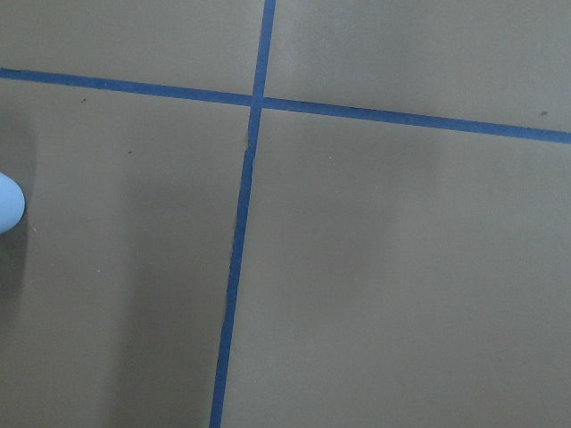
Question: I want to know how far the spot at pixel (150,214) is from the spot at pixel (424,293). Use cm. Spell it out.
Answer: twenty-six centimetres

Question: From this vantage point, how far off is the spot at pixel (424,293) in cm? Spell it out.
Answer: thirty-seven centimetres

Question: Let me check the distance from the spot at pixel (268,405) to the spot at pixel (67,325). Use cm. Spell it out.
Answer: twenty centimetres

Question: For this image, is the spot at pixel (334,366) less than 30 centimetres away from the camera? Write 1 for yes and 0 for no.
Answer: 0

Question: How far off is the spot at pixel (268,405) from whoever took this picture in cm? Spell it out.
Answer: thirty-seven centimetres

